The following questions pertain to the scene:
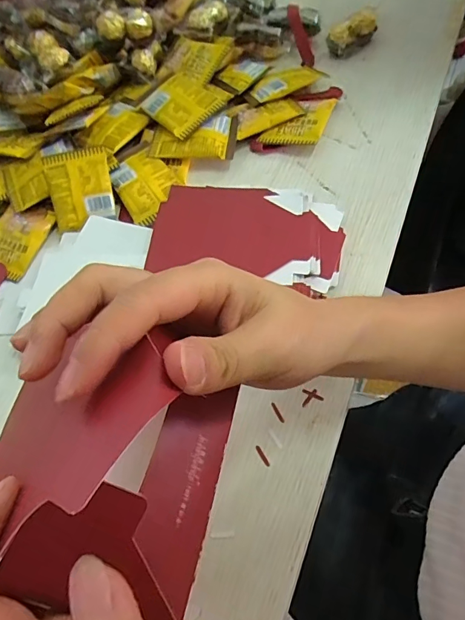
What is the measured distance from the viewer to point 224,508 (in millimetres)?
306

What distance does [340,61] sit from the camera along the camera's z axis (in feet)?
1.762

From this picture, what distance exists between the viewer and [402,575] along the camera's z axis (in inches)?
14.56

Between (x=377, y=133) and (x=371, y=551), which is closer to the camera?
(x=371, y=551)

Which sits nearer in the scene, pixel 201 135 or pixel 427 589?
pixel 427 589

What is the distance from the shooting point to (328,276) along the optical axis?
37.8 cm

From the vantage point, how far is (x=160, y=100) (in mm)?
490

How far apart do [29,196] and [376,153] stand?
375 mm

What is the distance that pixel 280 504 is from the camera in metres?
0.304

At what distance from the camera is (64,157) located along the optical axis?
45.3 cm

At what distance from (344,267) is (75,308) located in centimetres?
28.6

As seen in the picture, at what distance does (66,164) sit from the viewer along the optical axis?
1.477 ft

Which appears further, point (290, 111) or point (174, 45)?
point (174, 45)

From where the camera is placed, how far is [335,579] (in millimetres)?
394

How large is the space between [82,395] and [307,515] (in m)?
0.230

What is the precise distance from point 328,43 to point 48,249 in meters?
0.422

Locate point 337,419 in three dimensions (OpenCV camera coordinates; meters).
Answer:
(0.079, 0.083, 0.325)

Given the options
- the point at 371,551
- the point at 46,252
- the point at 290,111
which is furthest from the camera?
the point at 290,111

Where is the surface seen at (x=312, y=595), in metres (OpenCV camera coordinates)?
(0.074, 0.266, 0.400)

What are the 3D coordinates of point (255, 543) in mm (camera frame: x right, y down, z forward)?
(16, 160, 294)

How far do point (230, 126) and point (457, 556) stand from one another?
0.451m

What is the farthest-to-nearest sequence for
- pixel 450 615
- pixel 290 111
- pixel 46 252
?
pixel 290 111 → pixel 46 252 → pixel 450 615
